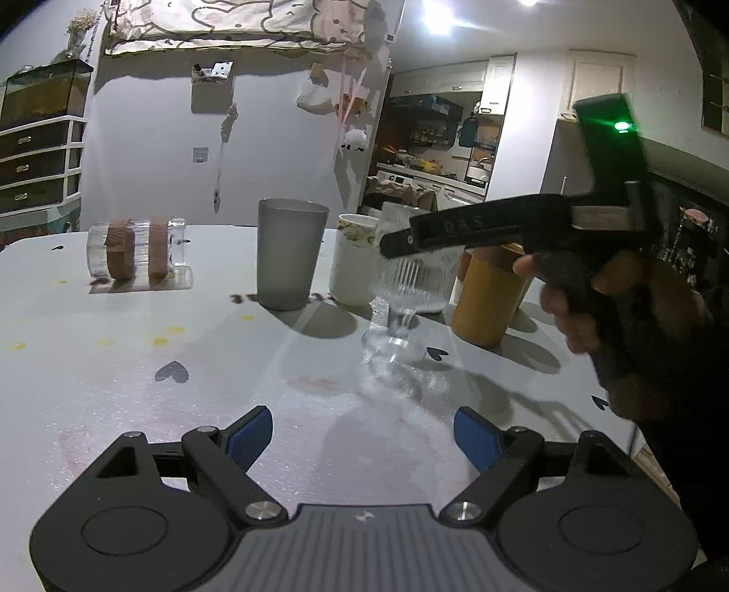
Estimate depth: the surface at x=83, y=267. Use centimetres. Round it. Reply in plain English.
From where the picture was taken, the surface at x=83, y=267 is about 36 cm away.
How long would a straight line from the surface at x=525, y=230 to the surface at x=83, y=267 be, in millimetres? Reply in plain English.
The distance from the surface at x=525, y=230 to the surface at x=83, y=267 is 530 mm.
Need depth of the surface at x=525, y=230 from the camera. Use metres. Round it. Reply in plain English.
Looking through the camera, the surface at x=525, y=230 is about 0.14 m away.
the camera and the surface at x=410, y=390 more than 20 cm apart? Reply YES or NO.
YES
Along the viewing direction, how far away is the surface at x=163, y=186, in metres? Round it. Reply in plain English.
The z-distance from the camera to the surface at x=163, y=186 is 0.99 m.
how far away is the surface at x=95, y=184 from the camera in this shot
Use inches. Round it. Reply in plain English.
The camera sees the surface at x=95, y=184 at a depth of 33 in.
